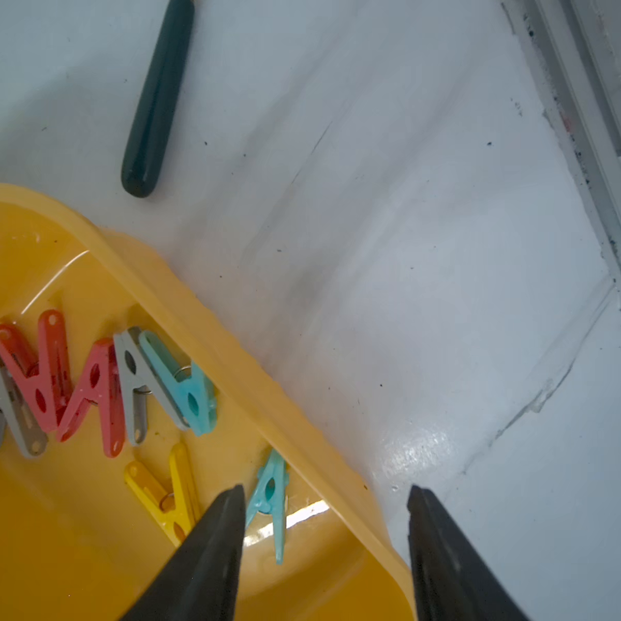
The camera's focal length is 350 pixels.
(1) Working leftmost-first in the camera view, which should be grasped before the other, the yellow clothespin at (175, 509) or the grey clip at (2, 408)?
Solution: the grey clip
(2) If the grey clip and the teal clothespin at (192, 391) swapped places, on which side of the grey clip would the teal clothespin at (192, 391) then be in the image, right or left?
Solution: left
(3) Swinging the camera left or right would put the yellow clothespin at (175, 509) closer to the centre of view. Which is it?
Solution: left
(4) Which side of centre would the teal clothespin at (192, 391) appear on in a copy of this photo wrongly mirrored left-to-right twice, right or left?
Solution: left
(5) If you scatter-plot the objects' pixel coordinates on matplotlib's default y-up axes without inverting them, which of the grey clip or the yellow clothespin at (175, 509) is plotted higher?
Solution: the yellow clothespin
